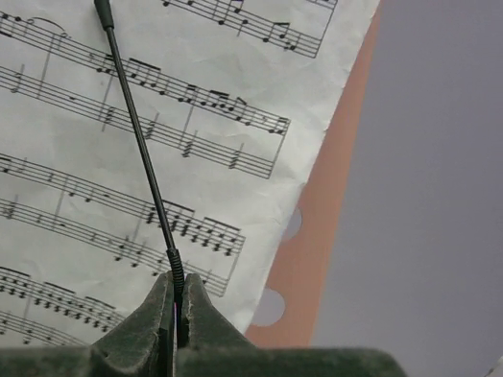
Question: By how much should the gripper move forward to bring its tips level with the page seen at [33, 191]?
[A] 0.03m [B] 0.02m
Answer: A

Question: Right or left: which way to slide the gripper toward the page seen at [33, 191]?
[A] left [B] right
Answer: A

